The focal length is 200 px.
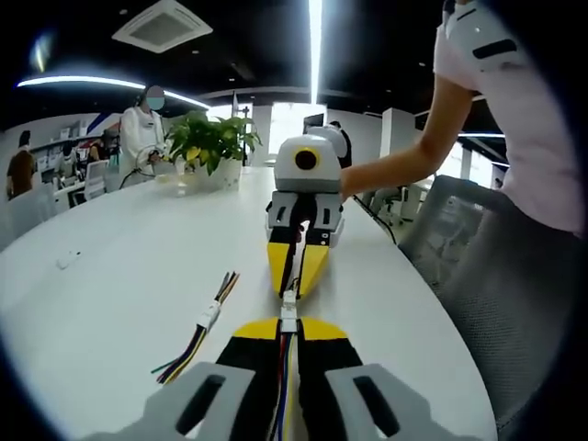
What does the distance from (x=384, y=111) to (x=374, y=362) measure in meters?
5.866

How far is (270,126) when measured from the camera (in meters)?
4.865

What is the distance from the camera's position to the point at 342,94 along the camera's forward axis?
152.24 inches

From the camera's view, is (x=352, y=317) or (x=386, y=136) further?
(x=386, y=136)

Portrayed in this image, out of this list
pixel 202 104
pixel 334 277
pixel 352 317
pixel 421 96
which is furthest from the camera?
pixel 202 104

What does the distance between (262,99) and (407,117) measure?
401.8cm

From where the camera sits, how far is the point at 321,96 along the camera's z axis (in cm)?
432.1

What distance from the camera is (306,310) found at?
18.2 cm

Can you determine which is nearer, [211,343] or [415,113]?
[211,343]

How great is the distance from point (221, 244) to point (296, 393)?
251 millimetres

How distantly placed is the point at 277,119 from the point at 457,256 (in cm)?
556.7

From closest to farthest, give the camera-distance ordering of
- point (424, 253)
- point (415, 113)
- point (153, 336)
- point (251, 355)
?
1. point (251, 355)
2. point (153, 336)
3. point (424, 253)
4. point (415, 113)

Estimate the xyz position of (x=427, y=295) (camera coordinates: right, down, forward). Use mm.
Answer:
(180, 89, 201)

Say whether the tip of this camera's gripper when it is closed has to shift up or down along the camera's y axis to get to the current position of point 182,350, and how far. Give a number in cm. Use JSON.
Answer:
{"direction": "down", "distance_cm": 5.0}

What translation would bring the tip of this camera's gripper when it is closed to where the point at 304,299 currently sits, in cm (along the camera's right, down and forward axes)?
(1.6, 2.6, 7.6)

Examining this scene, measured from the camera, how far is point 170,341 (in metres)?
0.121

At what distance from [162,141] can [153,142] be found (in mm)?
70

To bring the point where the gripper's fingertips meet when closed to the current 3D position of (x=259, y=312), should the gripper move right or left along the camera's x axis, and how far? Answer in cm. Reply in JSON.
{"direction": "left", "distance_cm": 2.9}

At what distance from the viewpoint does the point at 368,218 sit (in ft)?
1.646

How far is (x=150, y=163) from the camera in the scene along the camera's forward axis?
101.5 cm

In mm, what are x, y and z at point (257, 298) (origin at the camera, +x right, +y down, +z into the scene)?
(-37, 74, 195)

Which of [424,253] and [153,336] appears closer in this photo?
[153,336]

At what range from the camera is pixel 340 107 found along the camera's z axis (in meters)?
4.635

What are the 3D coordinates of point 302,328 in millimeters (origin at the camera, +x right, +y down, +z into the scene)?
(6, 58, 102)

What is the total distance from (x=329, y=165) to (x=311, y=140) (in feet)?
0.109

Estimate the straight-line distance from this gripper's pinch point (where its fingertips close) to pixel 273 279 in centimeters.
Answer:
4.6

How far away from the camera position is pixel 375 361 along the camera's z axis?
0.122 m
